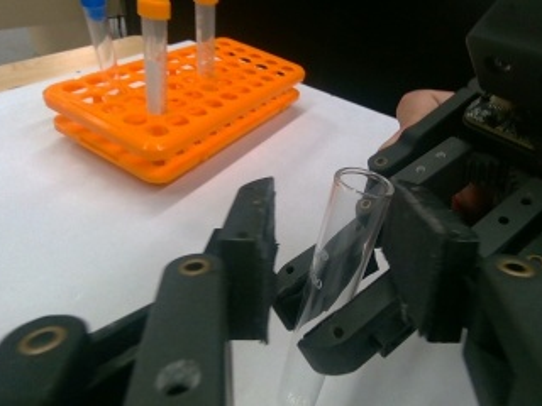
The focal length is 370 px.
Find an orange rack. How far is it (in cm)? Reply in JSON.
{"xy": [219, 105], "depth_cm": 32.9}
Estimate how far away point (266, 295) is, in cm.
8.4
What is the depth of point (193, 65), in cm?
38.2
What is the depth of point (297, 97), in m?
0.433
